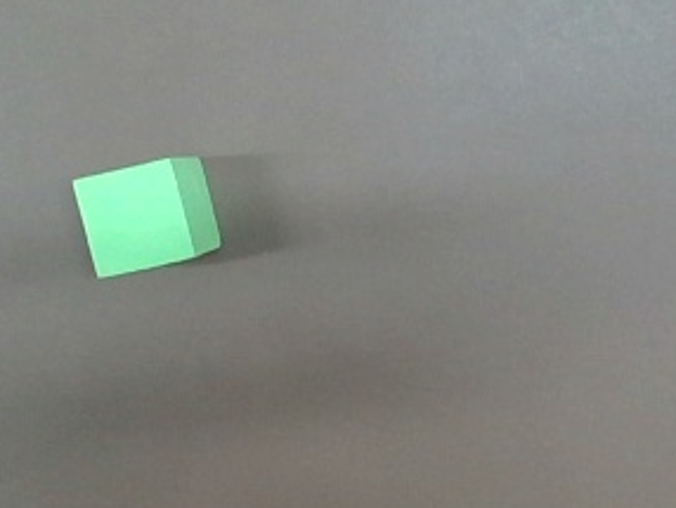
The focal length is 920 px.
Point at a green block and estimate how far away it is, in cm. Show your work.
Position in the image: (145, 213)
Edges: (86, 230), (210, 201)
Size in the image = sqrt((210 - 86)**2 + (230 - 201)**2) = 127 px
True size ~ 7.4 cm
Distance = focal length * true size / size in the image = 920 * 7.4 / 127 = 53.6 cm
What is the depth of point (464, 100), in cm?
57.1
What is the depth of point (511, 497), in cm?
62.1
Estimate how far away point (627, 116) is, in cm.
57.1
